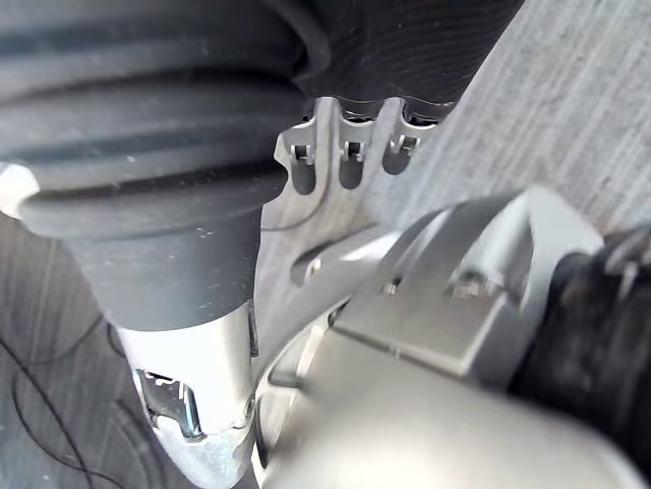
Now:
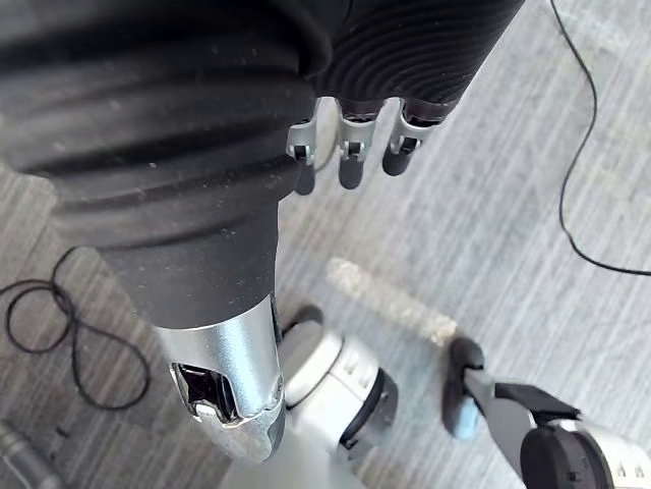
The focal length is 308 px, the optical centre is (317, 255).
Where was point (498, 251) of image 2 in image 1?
hidden
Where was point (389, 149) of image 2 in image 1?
on the gripper
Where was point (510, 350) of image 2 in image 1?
hidden
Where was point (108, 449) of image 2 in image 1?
hidden
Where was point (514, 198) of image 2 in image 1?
hidden
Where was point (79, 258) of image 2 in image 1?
hidden
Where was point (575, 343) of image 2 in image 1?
hidden
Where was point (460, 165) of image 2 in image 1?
[449, 195]
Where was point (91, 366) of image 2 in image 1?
hidden
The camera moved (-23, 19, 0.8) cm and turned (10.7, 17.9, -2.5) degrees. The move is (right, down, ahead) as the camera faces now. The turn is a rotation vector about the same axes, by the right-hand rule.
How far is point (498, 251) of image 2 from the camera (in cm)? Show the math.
In image 1: hidden, so can't triangulate
Estimated depth ≈ 62.4 cm
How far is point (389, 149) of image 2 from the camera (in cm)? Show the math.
In image 1: it moves with the camera, so can't triangulate
Estimated depth ≈ 14.9 cm
